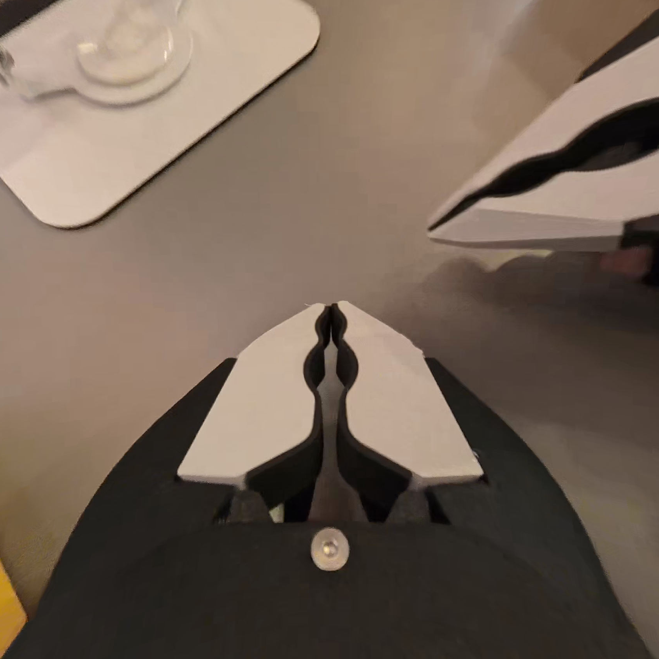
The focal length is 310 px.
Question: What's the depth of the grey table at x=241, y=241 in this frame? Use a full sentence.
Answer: Looking through the camera, the grey table at x=241, y=241 is about 18.3 centimeters away.

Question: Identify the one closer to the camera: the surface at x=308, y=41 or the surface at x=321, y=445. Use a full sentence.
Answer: Weighing the surface at x=308, y=41 against the surface at x=321, y=445 for camera distance, the nearer is the surface at x=321, y=445.

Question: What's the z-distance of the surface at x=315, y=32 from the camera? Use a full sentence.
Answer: From where the picture was taken, the surface at x=315, y=32 is about 21.8 centimeters away.

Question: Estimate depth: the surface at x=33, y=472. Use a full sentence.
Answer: The depth at the surface at x=33, y=472 is 15.4 centimeters.

